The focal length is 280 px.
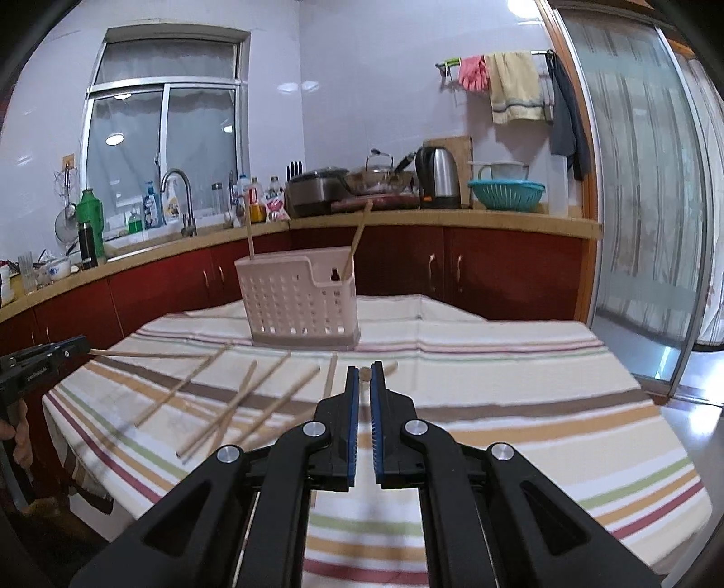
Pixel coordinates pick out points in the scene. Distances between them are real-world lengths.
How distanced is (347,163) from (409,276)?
109.5 centimetres

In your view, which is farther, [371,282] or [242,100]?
[242,100]

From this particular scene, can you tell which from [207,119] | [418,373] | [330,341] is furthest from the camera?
[207,119]

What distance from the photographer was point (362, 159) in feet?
4.820

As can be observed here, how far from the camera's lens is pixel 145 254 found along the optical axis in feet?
2.313

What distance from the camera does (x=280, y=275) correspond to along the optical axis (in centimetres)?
39.1

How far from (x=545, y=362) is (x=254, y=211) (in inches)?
58.69

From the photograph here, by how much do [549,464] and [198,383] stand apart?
1.452ft

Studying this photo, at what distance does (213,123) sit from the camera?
137.3 cm

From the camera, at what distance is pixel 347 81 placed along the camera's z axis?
4.362 feet

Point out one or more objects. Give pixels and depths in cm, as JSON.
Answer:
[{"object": "kettle", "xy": [437, 174], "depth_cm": 82.0}, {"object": "teal colander", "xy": [506, 193], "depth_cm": 80.2}, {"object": "table", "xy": [498, 407], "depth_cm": 26.4}]

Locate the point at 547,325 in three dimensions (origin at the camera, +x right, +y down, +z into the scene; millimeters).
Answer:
(338, 37, 428)

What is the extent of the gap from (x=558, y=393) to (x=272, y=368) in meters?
0.385

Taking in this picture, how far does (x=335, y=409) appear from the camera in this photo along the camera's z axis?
0.298 ft

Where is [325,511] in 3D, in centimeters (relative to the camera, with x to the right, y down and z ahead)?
(-2.9, 16.2, 17.2)

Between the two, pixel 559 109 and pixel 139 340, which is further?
pixel 559 109

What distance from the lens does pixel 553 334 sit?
0.394 meters

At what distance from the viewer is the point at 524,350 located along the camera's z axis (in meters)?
0.366
